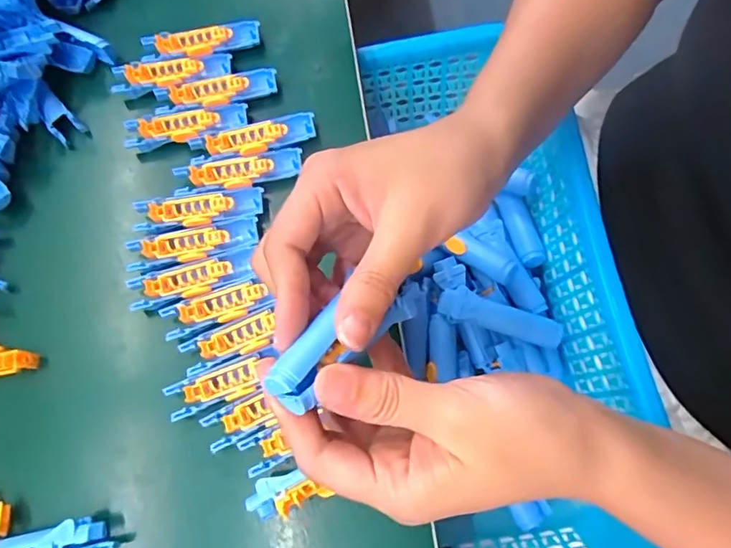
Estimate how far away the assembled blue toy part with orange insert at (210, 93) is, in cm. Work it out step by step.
Edges: (156, 108), (278, 85)
Physical span ≈ 7.8 cm
Apparent span = √((278 − 156)² + (108 − 85)²) = 124 px
Focal length ≈ 520 px
Distance = focal length × physical span ÷ apparent span = 520 × 7.8 ÷ 124 = 32.7 cm
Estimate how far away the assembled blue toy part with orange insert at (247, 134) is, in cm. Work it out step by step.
Edges: (191, 150), (314, 123)
Physical span ≈ 7.7 cm
Apparent span = √((314 − 191)² + (150 − 123)²) = 126 px
Distance = focal length × physical span ÷ apparent span = 520 × 7.7 ÷ 126 = 31.8 cm
